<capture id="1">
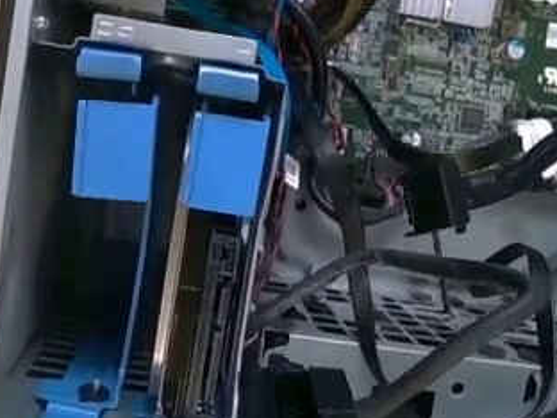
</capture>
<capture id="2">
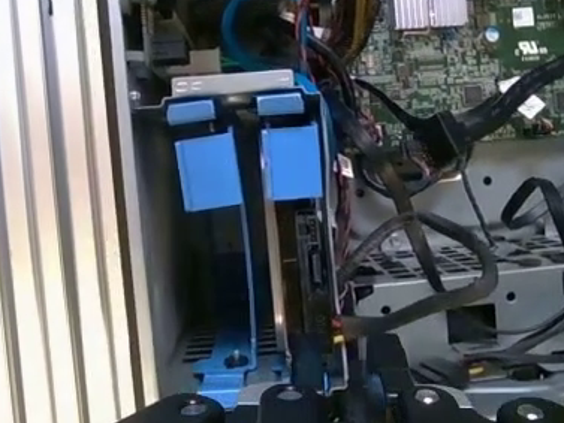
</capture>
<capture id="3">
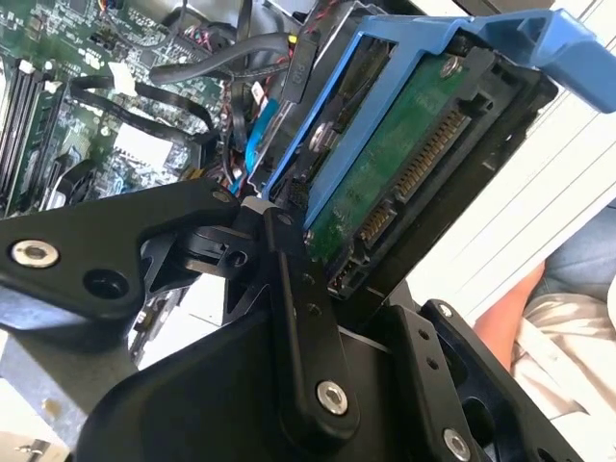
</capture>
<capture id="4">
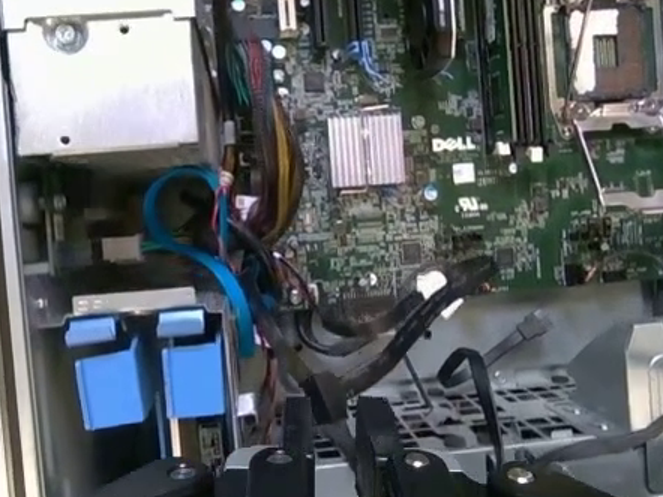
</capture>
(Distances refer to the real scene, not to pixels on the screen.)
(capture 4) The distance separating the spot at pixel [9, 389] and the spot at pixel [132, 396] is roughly 4.1 cm.
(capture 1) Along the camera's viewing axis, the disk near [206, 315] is 20.0 cm out.
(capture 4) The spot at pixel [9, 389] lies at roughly 19.3 cm from the camera.
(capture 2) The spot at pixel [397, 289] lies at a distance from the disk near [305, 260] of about 7.2 cm.
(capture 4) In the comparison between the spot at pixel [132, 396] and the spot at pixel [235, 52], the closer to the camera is the spot at pixel [132, 396].
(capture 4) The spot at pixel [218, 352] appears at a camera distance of 21.4 cm.
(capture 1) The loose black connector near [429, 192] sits 14.9 cm from the camera.
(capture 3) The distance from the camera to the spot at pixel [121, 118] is 18.8 cm.
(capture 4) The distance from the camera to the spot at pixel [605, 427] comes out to 30.4 cm.
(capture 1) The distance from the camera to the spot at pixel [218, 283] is 20.0 cm.
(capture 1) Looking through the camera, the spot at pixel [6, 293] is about 21.0 cm away.
